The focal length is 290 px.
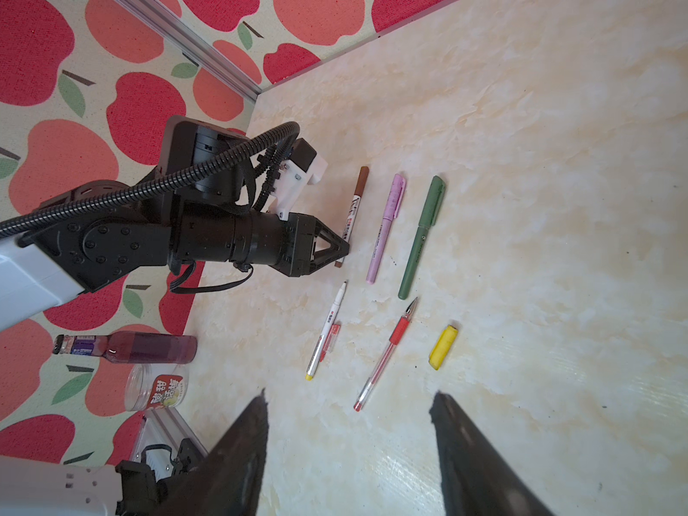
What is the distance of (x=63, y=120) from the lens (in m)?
0.54

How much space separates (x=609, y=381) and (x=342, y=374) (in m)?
0.25

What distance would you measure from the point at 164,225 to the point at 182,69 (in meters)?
0.62

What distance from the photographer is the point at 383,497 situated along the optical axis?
11.73 inches

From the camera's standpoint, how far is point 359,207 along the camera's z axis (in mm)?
413

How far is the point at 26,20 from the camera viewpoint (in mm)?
490

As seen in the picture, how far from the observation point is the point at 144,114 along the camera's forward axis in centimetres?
62.5

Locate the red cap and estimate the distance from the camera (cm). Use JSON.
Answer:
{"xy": [334, 338], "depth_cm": 38.6}

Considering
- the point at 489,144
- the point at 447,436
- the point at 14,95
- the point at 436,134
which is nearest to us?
the point at 447,436

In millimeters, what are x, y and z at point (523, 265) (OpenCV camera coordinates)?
(166, 6, 262)

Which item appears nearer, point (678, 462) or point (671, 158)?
point (678, 462)

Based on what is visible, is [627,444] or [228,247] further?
[228,247]

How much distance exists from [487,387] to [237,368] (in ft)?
1.33

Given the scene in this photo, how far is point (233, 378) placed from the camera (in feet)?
1.66

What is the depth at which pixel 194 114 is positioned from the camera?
27.38 inches

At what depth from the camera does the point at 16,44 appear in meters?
0.48

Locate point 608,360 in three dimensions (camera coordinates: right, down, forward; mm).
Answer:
(197, 71, 213)

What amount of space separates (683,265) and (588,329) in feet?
0.24
